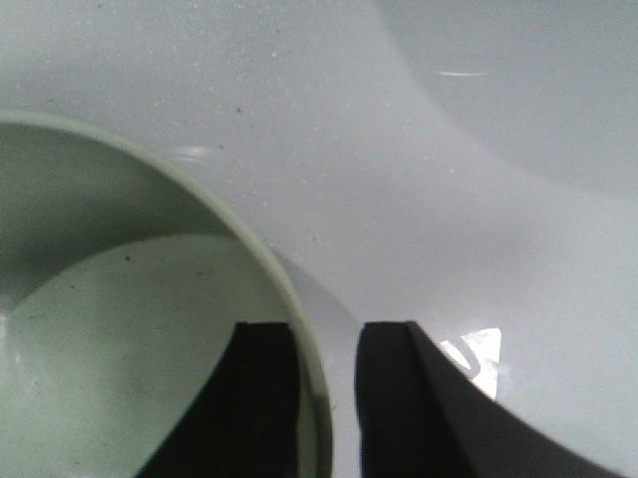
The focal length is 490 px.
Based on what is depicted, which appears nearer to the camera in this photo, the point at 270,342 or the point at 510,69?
the point at 270,342

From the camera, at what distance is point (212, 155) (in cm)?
15.9

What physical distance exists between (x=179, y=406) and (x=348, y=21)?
5.29 inches

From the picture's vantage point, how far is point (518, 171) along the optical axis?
6.06 inches

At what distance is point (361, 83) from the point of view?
6.08 inches

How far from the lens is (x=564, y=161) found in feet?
0.502

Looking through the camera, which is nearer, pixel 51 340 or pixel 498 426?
pixel 498 426

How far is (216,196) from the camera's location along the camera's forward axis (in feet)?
0.518

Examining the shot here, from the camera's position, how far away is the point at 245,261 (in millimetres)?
158

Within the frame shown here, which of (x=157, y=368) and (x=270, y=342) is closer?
(x=270, y=342)

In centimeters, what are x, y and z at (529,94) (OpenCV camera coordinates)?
(6.6, -4.1, 15.2)

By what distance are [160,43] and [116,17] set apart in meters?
0.016

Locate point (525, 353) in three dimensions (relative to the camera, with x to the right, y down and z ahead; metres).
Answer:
(0.067, 0.040, 0.158)

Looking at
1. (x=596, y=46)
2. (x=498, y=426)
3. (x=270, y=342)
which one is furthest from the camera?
(x=596, y=46)

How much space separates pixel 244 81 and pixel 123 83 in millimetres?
39

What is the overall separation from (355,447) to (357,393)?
0.080m

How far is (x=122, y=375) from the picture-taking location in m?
0.162

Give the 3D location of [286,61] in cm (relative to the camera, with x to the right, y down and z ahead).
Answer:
(-0.9, -5.2, 15.5)

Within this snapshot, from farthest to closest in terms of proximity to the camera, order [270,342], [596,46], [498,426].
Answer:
[596,46]
[270,342]
[498,426]

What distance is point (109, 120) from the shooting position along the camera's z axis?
0.160m

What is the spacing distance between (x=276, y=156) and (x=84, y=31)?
0.073 meters

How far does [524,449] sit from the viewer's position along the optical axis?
0.070 m

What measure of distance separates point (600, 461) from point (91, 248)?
0.177 meters
